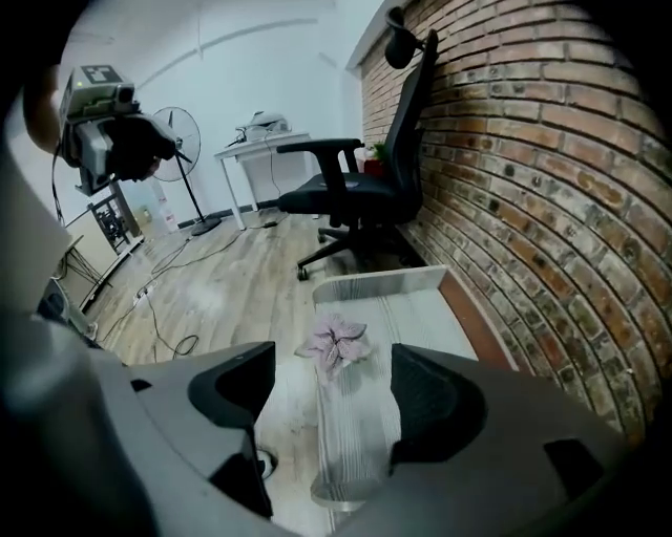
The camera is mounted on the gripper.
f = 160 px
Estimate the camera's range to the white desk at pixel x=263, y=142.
0.98 metres
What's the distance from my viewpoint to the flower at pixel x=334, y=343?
0.20 metres
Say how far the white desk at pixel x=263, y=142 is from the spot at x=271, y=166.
0.64 metres
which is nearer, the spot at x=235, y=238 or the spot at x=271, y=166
the spot at x=235, y=238
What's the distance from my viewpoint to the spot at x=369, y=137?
1.21 metres
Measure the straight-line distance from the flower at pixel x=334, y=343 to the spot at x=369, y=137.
1.68 metres
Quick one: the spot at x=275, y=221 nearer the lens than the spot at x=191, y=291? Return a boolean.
false
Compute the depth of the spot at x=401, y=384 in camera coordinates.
0.07 metres
